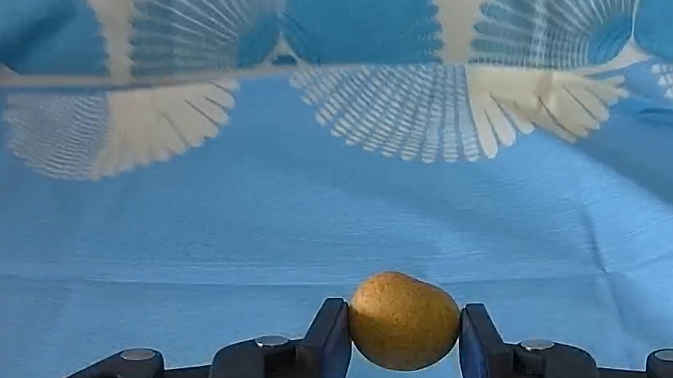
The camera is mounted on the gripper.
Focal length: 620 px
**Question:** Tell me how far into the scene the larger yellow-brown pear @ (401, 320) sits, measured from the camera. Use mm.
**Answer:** 125 millimetres.

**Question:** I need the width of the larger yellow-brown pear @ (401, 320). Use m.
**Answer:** 0.024 metres.

